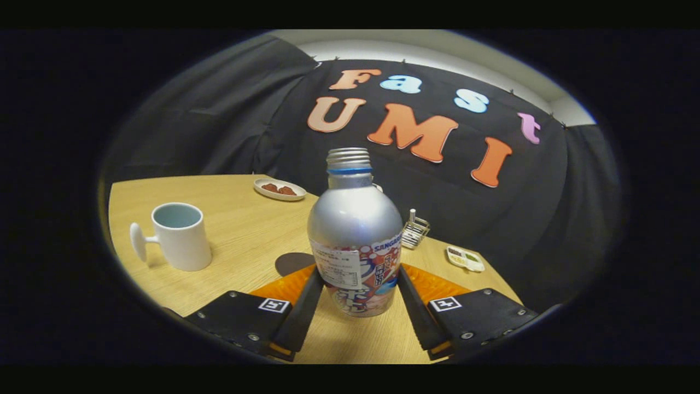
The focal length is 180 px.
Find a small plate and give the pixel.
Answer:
[279,189]

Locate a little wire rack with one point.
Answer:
(416, 229)

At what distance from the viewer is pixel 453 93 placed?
0.630m

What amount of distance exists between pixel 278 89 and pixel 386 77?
2.147 feet

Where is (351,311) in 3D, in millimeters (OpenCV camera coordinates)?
(-3, 104, 126)

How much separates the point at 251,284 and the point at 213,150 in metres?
0.892

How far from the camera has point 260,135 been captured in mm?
895

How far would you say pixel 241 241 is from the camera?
0.920 ft

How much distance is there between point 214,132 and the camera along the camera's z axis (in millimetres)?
626

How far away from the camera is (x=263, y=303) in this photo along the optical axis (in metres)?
0.072

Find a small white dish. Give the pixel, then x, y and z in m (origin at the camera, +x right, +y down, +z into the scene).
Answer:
(465,258), at (0.414, 0.234, 0.554)

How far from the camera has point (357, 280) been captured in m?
0.110

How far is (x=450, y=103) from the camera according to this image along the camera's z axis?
2.137 ft

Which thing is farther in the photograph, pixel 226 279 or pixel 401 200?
pixel 401 200

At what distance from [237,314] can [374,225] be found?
0.096 meters

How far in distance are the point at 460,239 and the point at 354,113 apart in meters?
0.913

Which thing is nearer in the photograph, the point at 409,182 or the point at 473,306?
the point at 473,306

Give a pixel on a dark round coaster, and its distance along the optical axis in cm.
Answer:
[291, 263], 28.3 cm

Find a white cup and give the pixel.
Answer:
(180, 237)

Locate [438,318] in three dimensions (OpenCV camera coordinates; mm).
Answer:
(40, 63, 62)

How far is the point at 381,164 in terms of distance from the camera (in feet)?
2.697

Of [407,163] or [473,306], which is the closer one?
[473,306]

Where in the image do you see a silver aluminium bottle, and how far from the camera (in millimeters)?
(356, 218), 101 millimeters
